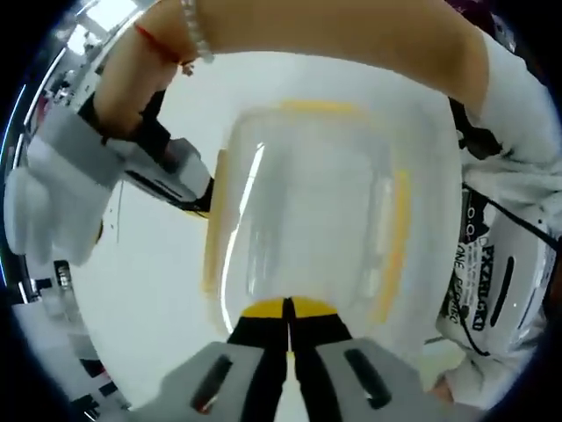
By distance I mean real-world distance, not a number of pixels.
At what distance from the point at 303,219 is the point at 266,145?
0.312ft

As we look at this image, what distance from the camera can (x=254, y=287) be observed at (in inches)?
7.90

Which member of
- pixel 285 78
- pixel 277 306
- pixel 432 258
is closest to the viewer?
pixel 277 306

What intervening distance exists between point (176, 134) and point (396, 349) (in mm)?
449

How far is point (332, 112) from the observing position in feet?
0.643

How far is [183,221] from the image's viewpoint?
221mm

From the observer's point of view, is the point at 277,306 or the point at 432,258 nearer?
the point at 277,306

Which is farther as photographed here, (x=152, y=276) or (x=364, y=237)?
(x=152, y=276)

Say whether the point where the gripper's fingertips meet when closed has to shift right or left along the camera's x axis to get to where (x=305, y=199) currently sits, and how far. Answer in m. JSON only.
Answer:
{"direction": "right", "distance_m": 0.023}

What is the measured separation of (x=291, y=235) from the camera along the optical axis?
19.7 cm

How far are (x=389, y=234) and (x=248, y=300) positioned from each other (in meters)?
0.180

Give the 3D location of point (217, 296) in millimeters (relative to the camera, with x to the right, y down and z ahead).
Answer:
(-88, 111, 208)

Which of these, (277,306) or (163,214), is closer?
(277,306)

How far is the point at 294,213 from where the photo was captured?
0.648ft

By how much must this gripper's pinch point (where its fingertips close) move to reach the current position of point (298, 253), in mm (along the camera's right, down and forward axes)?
(16, -4, 70)

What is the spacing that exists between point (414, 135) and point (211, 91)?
0.294 metres

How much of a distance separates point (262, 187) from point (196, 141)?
0.401 feet

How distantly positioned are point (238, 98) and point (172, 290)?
11.57 inches

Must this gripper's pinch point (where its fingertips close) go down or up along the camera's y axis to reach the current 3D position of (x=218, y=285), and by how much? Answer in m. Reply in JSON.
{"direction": "down", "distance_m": 0.044}

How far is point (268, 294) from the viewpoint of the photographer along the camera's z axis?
19.7 cm

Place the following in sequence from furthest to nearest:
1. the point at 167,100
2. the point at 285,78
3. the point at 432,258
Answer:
1. the point at 167,100
2. the point at 285,78
3. the point at 432,258

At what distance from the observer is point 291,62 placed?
209 millimetres

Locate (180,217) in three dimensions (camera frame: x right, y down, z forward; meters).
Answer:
(-0.143, 0.010, 0.223)

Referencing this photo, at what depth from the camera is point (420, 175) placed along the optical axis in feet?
0.574

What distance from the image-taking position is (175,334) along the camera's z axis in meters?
0.220

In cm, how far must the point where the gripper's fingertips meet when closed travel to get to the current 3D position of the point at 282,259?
7.3

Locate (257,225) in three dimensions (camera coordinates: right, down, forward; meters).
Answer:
(-0.031, 0.017, 0.204)
